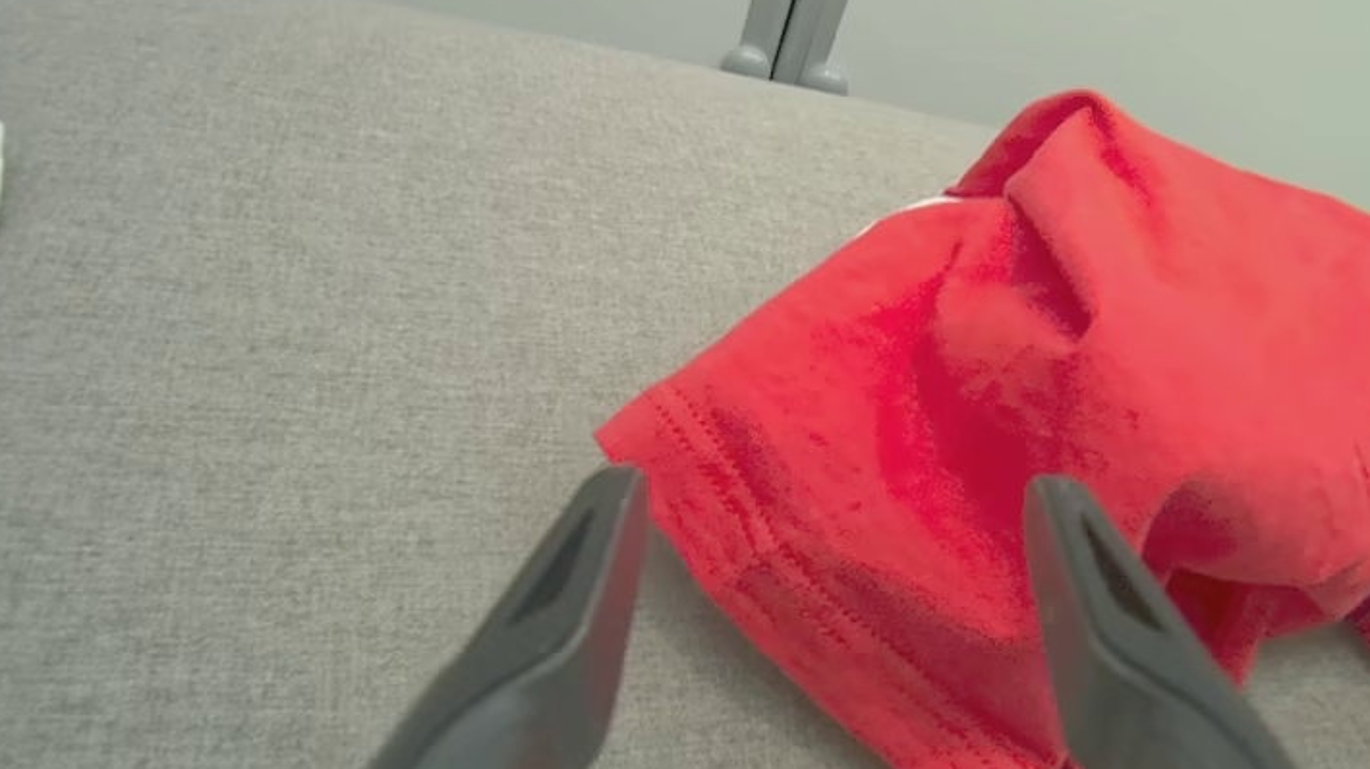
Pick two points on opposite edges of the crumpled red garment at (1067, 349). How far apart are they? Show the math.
Actual size ≈ 12.6 cm
Edges: (947, 187), (1279, 636)
Apparent size = √((1279 - 947)² + (636 - 187)²) = 558 px
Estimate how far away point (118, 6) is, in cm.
29.0
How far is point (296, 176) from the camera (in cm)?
24.8
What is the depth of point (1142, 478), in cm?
16.1
